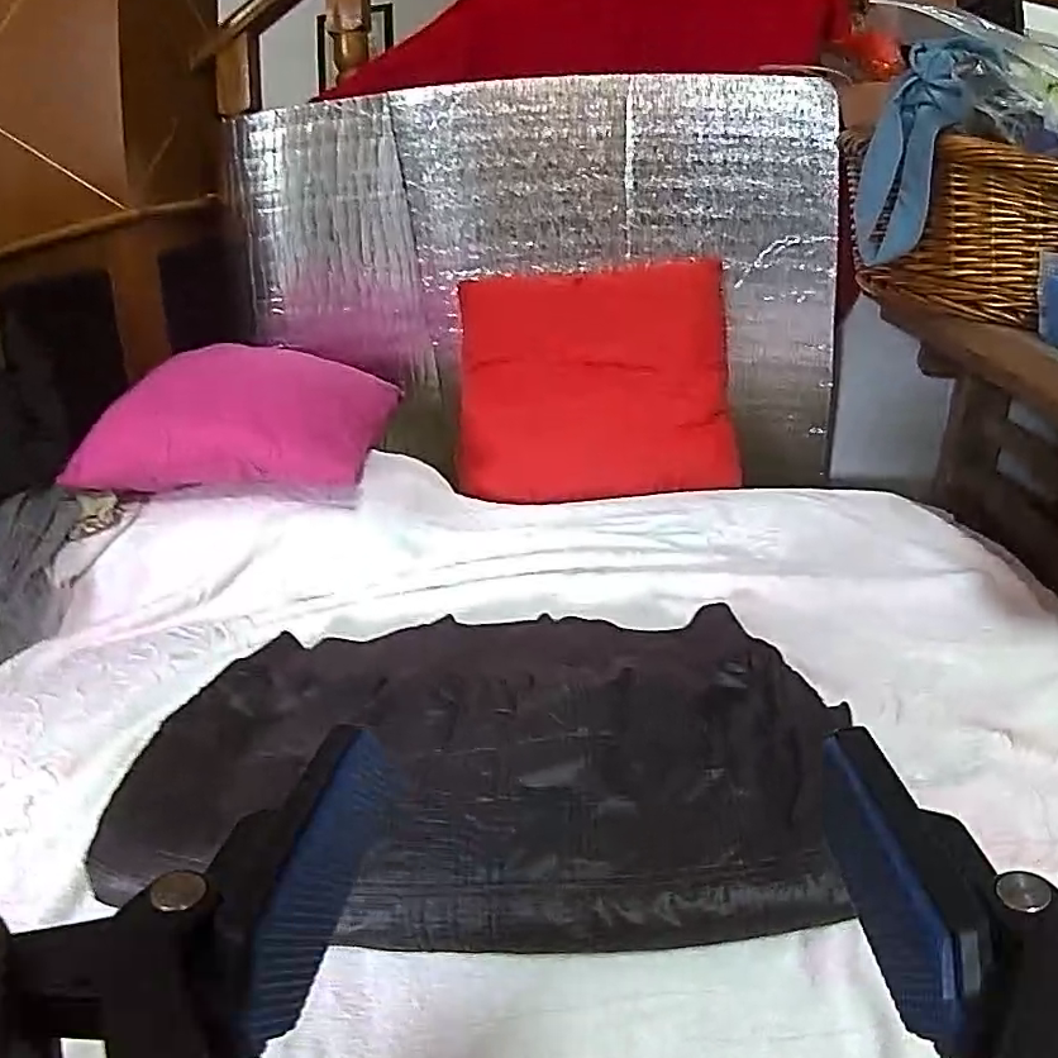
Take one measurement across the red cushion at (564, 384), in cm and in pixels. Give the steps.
True size ≈ 38.6 cm
Opposite edges: (463, 392), (725, 372)
Apparent size = √((725 - 463)² + (392 - 372)²) = 263 px
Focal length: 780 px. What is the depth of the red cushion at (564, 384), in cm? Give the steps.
Distance = focal length · true size / apparent size = 780 · 38.6 / 263 = 114.5 cm
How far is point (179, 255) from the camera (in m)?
1.057
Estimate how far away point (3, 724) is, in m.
0.583
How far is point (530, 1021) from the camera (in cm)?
35.7
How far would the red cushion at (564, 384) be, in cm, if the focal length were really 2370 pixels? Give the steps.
Distance = focal length · true size / apparent size = 2370 · 38.6 / 263 = 347.8 cm
